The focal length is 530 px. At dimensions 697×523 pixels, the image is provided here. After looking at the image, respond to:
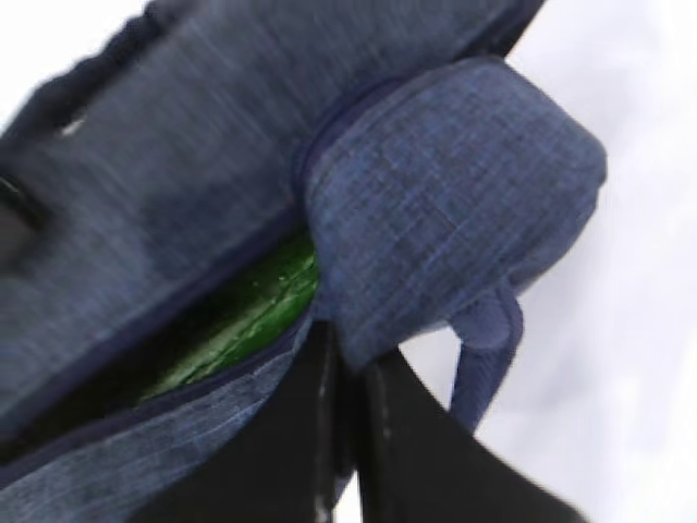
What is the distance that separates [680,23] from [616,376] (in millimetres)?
251

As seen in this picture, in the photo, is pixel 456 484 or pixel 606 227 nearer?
pixel 456 484

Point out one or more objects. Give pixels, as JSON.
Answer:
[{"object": "cucumber", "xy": [245, 311]}]

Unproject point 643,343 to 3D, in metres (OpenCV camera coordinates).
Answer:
(0.200, 0.070, 0.369)

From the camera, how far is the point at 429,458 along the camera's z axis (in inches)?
2.70

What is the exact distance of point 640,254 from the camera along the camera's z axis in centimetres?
37.2

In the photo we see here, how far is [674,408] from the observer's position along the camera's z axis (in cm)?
36.7

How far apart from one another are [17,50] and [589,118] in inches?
14.89

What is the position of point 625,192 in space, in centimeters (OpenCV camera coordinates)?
(19.0, -3.4, 37.2)

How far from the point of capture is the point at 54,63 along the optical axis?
34.2 cm

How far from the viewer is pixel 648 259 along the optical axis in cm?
37.2

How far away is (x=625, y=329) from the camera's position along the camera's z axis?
0.369 m

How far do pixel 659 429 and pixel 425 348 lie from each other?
0.557 feet

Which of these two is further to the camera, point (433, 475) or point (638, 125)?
point (638, 125)

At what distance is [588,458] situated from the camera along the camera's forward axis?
36.0cm

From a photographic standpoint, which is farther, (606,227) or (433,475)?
(606,227)

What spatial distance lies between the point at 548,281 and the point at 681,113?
0.152 metres

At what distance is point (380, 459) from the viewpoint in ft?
0.229
